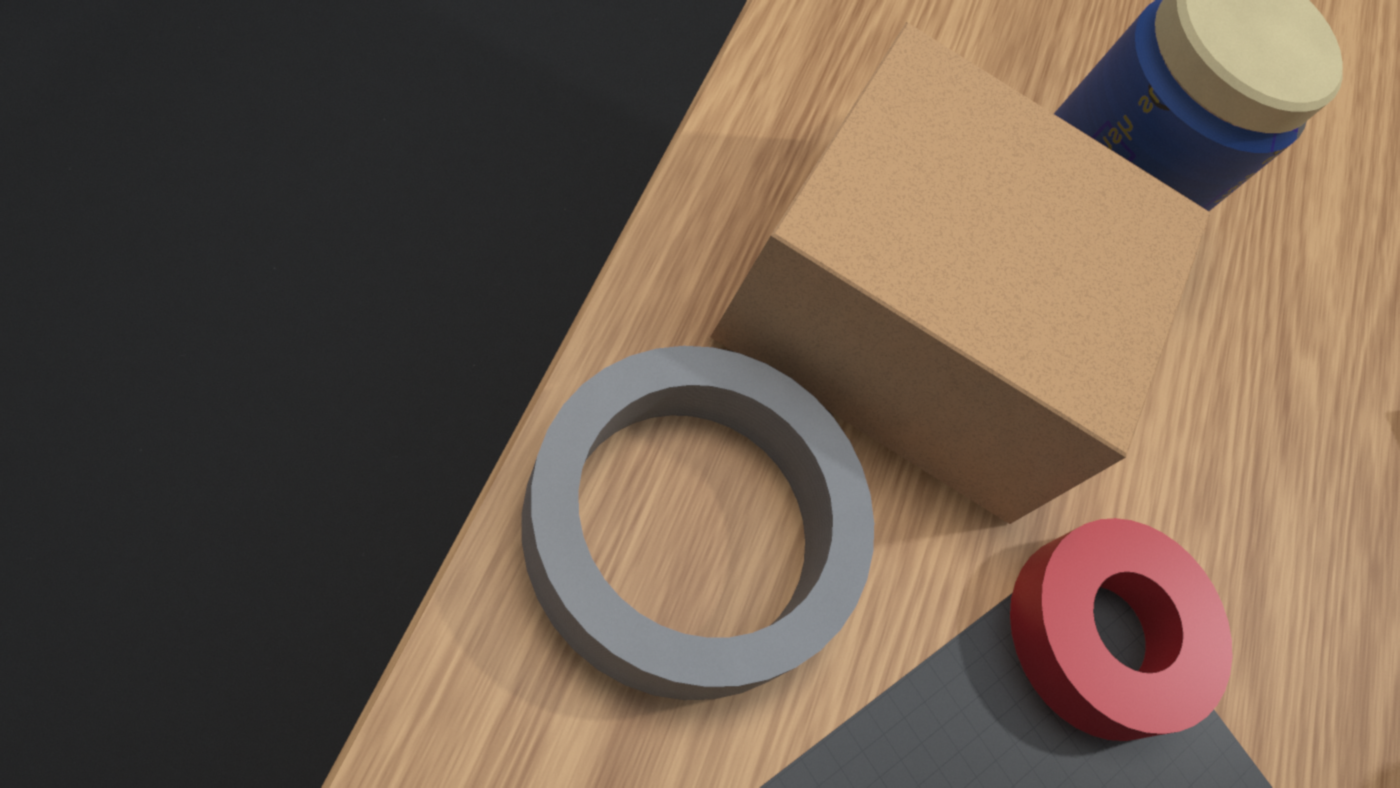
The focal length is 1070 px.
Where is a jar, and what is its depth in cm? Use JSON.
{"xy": [1209, 90], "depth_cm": 34.0}
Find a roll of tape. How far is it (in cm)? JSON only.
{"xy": [789, 445], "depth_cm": 33.2}
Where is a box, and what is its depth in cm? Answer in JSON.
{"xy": [972, 282], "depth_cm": 31.2}
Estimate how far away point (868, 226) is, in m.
0.311
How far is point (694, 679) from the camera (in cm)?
28.5
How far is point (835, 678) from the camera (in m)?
0.321
